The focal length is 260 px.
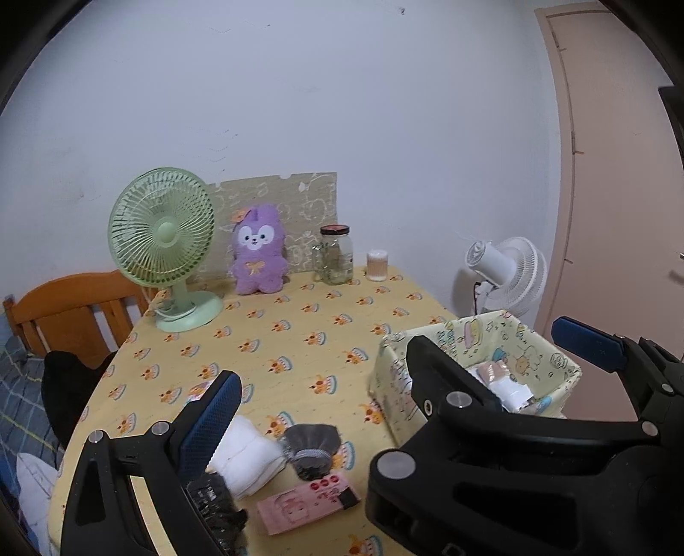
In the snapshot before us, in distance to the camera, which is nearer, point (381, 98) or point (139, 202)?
point (139, 202)

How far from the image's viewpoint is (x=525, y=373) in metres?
0.28

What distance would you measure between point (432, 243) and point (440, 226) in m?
0.06

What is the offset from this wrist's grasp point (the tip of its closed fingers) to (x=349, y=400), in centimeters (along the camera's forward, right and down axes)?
(19.4, 0.7, 9.6)

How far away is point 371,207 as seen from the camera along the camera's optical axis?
72.7cm

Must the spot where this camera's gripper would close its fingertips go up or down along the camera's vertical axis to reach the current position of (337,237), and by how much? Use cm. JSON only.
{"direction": "up", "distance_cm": 18.3}

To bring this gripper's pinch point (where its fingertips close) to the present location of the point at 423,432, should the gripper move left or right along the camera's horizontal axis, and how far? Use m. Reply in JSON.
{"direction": "right", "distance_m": 0.020}

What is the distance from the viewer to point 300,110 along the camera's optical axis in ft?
1.83

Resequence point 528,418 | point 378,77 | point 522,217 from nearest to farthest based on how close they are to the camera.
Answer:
point 528,418, point 378,77, point 522,217

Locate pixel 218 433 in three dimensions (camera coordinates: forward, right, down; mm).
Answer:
(85, -50, 52)

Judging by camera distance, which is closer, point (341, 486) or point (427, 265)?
point (341, 486)

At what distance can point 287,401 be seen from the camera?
1.058 ft

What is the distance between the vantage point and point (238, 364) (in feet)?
1.27

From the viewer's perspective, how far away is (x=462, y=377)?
7.3cm

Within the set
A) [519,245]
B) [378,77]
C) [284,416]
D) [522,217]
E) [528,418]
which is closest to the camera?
[528,418]

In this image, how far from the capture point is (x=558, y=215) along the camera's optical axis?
2.882ft

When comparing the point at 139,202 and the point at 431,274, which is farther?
the point at 431,274

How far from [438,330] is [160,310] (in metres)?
0.55

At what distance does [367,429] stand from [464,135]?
88.9 cm

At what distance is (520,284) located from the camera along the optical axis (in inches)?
26.54

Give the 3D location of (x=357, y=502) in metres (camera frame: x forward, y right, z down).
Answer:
(0.193, 0.011, 0.189)

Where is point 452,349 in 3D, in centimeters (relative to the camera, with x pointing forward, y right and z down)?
(31.4, 13.7, 6.4)

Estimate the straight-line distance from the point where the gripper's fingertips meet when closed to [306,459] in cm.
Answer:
14.2

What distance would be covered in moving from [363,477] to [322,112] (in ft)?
2.52

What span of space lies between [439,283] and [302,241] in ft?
1.65

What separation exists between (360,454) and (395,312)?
1.071 ft

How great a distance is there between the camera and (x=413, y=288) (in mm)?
634
